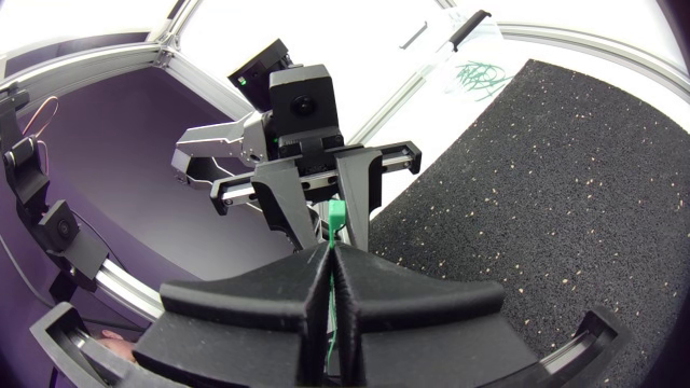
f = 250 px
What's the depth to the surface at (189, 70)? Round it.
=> Approximately 23 inches.
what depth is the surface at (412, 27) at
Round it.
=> Approximately 21 inches.
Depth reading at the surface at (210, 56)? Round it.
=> Approximately 22 inches.
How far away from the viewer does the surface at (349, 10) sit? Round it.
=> Approximately 20 inches.
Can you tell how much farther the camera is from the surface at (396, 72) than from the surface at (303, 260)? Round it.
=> Approximately 19 inches.
